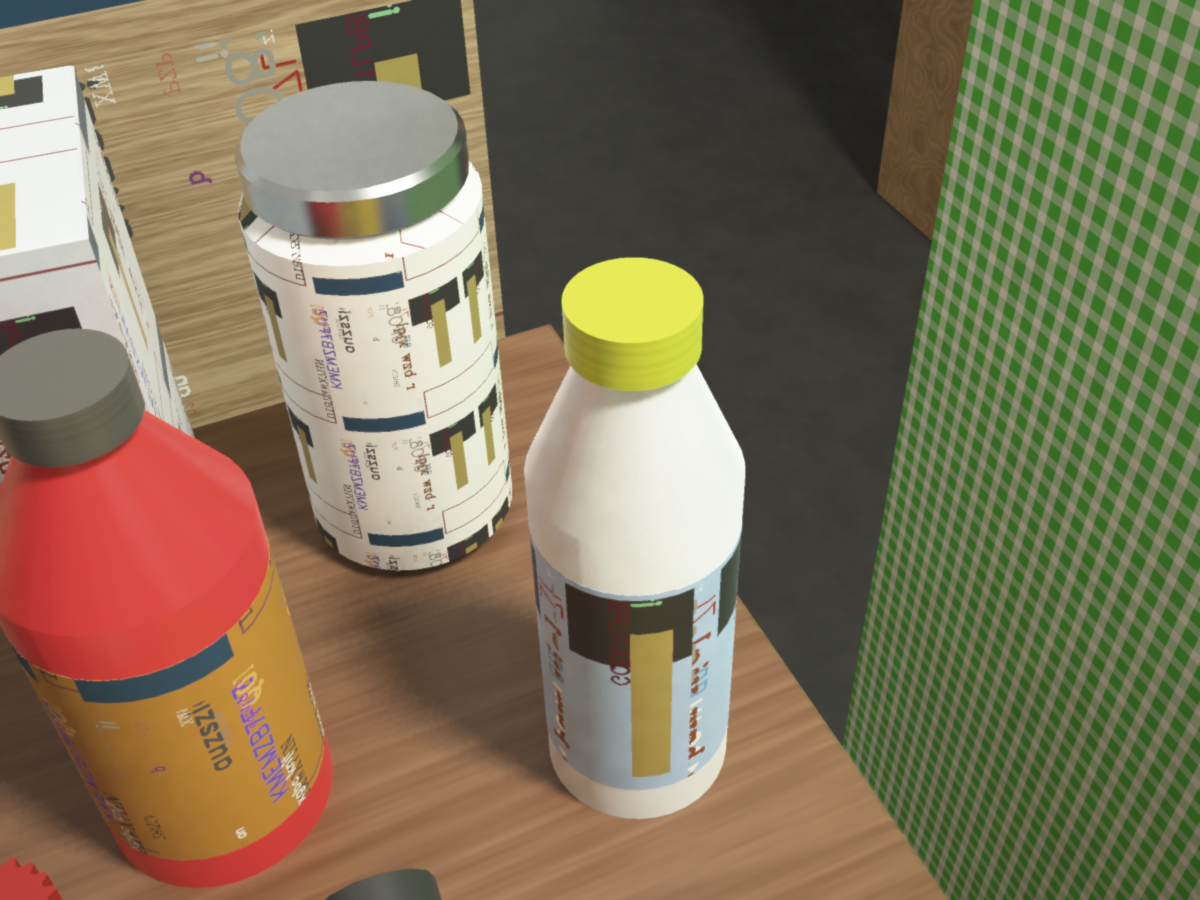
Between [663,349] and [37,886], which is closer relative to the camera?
[663,349]

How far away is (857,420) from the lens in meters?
1.531

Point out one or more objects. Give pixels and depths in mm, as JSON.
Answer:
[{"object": "bottle", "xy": [635, 545], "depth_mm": 292}]

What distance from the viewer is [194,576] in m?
0.289

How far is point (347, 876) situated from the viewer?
0.359 meters

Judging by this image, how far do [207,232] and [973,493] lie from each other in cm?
38.5

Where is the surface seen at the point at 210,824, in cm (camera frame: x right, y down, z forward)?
(-10.1, 9.7, 33.8)

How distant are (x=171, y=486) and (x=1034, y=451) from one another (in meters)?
0.424

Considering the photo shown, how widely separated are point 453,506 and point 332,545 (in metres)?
0.049

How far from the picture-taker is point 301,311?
36.3cm

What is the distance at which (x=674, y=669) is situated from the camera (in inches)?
12.79

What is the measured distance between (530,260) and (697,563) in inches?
59.63

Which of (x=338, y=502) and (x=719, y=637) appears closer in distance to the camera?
(x=719, y=637)

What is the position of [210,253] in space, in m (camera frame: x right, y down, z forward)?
(-0.168, -0.085, 0.562)

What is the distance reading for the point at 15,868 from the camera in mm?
350

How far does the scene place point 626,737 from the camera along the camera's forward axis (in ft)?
1.123

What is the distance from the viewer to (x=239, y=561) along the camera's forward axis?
29.9 cm

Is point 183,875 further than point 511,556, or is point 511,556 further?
point 511,556
